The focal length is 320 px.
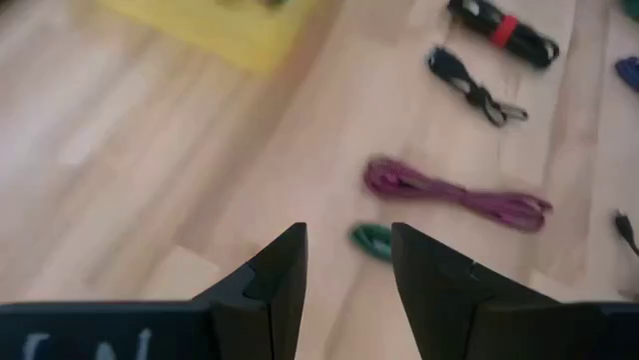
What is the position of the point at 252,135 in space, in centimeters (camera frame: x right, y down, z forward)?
(-6.1, -4.2, 28.3)

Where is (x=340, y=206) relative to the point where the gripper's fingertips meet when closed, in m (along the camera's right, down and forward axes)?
(0.006, 0.000, 0.161)

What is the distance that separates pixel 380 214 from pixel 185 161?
0.552ft

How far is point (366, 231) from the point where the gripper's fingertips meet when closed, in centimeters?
14.7

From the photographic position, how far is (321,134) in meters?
0.29

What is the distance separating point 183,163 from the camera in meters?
0.27

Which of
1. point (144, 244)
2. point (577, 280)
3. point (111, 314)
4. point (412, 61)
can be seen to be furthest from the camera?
point (412, 61)

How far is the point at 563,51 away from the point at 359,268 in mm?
355

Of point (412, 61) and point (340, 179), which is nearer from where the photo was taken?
point (340, 179)

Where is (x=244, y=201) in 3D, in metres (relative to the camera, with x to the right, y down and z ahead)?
(-0.063, 0.015, 0.261)

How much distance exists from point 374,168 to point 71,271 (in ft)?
0.78

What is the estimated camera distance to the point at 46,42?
11.36 inches

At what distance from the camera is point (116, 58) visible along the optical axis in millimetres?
292

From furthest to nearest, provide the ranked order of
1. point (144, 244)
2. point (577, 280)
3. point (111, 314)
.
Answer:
point (577, 280) → point (144, 244) → point (111, 314)

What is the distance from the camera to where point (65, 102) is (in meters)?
0.27

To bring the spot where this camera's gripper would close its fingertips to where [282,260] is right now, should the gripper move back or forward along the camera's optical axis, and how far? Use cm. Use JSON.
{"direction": "back", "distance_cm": 3.3}

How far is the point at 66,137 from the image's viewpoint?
10.24 inches

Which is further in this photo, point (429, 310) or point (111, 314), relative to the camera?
point (429, 310)

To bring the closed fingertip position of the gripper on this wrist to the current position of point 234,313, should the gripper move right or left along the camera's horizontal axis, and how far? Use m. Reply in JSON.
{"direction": "left", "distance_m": 0.021}

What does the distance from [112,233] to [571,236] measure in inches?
15.15

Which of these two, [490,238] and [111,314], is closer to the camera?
[111,314]

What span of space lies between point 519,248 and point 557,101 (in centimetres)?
17.9

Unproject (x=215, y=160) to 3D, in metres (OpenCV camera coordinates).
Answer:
(-0.089, -0.019, 0.270)

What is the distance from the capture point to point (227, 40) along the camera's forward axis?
1.028 feet

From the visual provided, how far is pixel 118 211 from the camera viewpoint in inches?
9.66

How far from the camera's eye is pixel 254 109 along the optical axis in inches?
11.49

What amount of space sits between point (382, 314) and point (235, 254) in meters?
0.12
